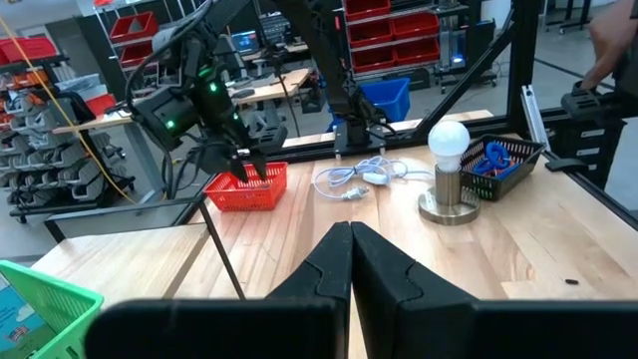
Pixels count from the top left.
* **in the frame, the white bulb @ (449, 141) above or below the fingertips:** Above.
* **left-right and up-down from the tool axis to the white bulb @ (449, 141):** Right by 175 mm; down by 48 mm.
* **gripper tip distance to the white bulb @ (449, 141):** 411 mm.
